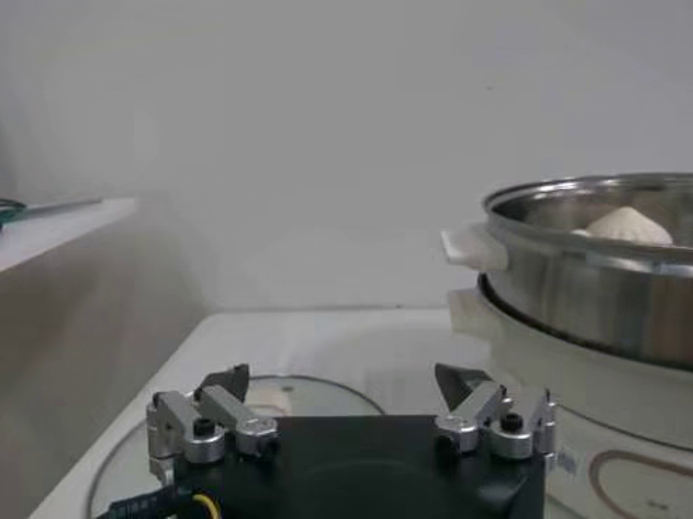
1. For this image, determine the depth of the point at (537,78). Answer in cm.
64.7 centimetres
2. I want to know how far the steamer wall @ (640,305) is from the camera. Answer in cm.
27.6 centimetres
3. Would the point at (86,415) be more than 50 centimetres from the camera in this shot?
yep
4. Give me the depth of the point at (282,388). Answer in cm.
53.5 centimetres
